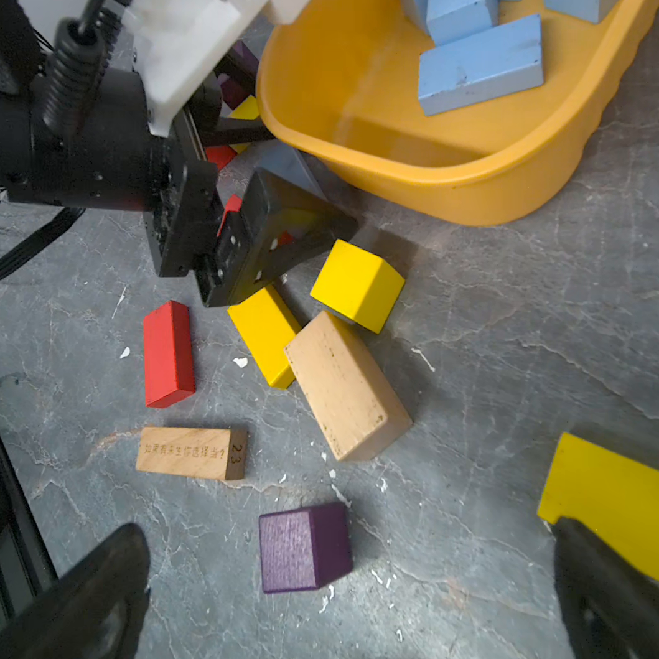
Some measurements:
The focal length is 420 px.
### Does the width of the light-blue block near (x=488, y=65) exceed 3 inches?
Nope.

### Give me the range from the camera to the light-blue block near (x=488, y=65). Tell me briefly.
The light-blue block near (x=488, y=65) sits 21 centimetres from the camera.

